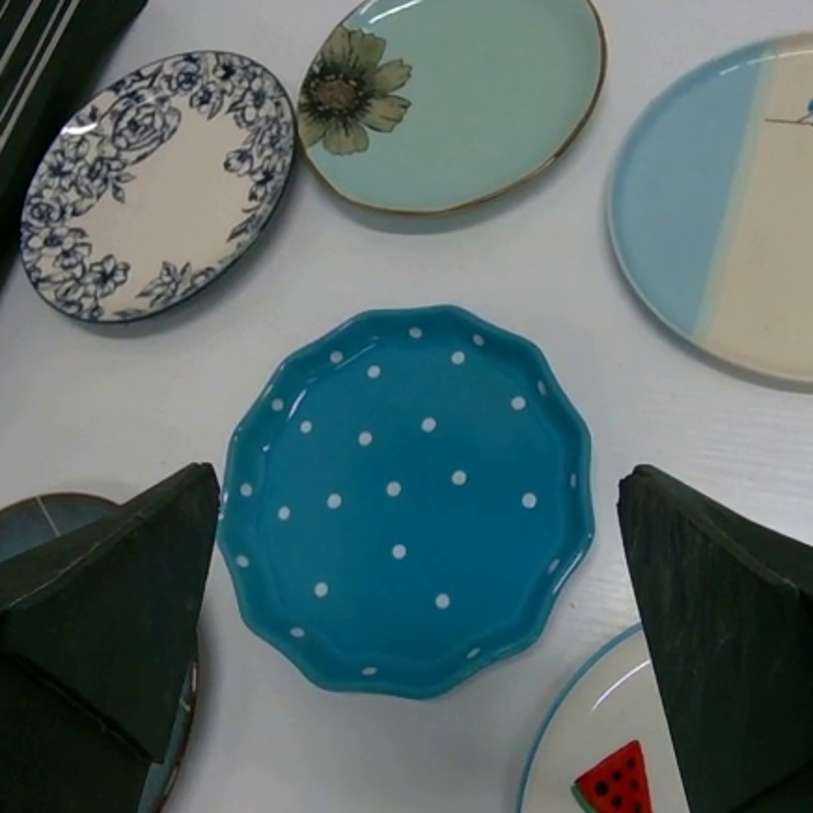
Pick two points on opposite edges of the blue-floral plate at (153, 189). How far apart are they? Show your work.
True span ≈ 21.4 cm
Edge pixels: (45, 298), (269, 74)
Apparent span = √((269 − 45)² + (298 − 74)²) = 317 px
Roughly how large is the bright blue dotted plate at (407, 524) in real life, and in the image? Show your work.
True span ≈ 19.2 cm
Edge pixels: (238, 602), (571, 405)
Apparent span = √((571 − 238)² + (602 − 405)²) = 387 px
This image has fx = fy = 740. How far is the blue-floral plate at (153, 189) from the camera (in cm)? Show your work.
Depth = focal length × true span / apparent span = 740 × 21.4 / 317 = 50.0 cm
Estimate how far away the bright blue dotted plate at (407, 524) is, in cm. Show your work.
Depth = focal length × true span / apparent span = 740 × 19.2 / 387 = 36.7 cm
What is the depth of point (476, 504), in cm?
36.6
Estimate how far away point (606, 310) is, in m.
0.39
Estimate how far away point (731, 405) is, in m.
0.35
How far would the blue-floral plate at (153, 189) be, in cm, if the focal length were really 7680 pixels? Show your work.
Depth = focal length × true span / apparent span = 7680 × 21.4 / 317 = 518.5 cm
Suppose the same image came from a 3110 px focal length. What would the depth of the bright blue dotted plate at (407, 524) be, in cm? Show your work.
Depth = focal length × true span / apparent span = 3110 × 19.2 / 387 = 154.3 cm
